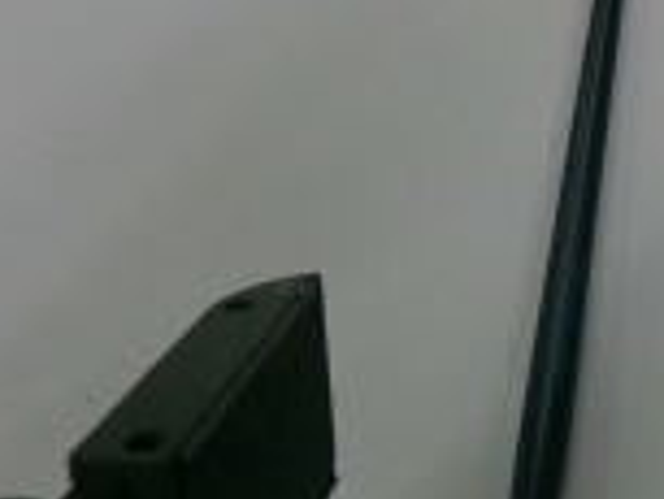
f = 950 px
**From where this photo was taken, how far away is the brush at 566,314 in centimetres?**
about 15.2 cm

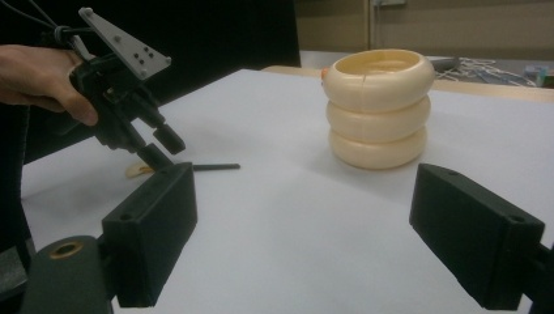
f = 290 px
**From where this photo was taken, how far away is the holder at 379,109 in centimetres?**
about 25.1 cm

